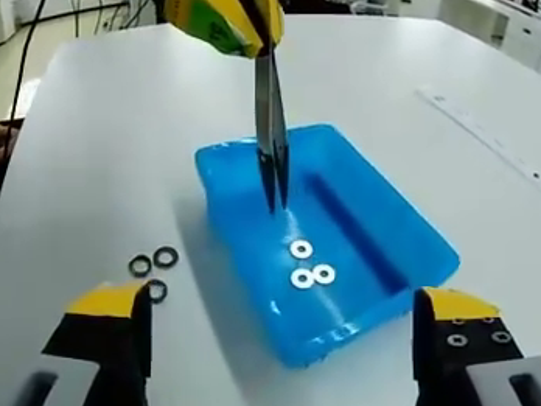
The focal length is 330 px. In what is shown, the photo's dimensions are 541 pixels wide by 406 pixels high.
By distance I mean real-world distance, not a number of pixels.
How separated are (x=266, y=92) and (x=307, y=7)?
2.356m

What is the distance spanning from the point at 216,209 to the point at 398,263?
137 millimetres

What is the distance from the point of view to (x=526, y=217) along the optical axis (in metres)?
0.277

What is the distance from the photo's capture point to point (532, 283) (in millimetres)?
219

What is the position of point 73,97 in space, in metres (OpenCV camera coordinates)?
(-0.284, -0.137, 0.391)

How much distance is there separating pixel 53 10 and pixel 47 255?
449.6 cm

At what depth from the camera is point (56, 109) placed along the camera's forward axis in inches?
14.40

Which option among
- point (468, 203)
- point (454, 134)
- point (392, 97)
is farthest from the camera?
point (392, 97)

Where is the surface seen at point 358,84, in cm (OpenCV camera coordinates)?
(13.4, -17.7, 46.4)

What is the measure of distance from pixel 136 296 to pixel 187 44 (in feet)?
1.745

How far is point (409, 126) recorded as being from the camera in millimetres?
386

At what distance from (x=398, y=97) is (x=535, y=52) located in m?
2.286

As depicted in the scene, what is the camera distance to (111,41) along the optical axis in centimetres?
55.5

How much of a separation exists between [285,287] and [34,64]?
10.172ft

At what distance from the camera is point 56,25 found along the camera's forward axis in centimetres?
300.4

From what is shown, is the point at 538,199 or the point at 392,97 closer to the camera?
the point at 538,199

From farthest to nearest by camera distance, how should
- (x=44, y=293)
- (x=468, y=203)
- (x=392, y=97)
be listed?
(x=392, y=97) → (x=468, y=203) → (x=44, y=293)

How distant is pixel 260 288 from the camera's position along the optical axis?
18.0cm

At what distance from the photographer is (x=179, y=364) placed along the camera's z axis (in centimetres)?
18.1

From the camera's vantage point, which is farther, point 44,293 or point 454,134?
point 454,134

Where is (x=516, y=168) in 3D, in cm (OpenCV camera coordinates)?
(31.6, -3.0, 33.7)

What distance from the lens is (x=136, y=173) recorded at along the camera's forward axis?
296 millimetres

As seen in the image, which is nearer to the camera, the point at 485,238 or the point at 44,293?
the point at 44,293
